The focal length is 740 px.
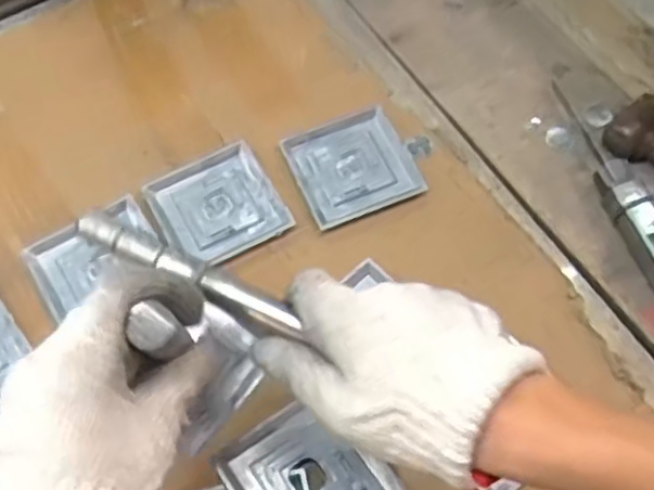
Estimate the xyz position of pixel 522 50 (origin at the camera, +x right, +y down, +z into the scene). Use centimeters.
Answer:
(17.2, -17.2, 64.9)

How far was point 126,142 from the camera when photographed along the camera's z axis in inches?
23.47

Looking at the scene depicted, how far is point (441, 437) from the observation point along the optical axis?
32.4cm

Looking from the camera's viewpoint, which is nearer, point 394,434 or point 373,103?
point 394,434

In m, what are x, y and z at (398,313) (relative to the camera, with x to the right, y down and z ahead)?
(0.034, 0.033, 0.354)

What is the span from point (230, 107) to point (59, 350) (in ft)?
1.08

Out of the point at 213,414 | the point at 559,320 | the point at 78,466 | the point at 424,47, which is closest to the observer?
the point at 78,466

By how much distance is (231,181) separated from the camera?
22.61 inches

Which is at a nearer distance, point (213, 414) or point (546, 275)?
point (213, 414)

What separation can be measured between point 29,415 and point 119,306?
60mm

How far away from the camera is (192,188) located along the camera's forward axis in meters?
0.57

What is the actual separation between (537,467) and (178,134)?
399mm

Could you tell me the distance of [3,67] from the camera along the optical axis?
633mm

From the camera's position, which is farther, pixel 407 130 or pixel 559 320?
pixel 407 130

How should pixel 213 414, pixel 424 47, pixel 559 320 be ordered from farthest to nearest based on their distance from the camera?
pixel 424 47
pixel 559 320
pixel 213 414

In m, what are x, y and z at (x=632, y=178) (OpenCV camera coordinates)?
(0.232, -0.051, 0.558)

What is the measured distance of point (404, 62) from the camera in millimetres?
642

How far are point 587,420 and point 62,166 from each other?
17.37 inches

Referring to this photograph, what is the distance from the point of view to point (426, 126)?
0.60 m

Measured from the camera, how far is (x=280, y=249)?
54.8 centimetres

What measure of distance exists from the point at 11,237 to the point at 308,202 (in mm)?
227

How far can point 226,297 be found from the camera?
390mm

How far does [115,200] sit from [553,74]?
1.249ft
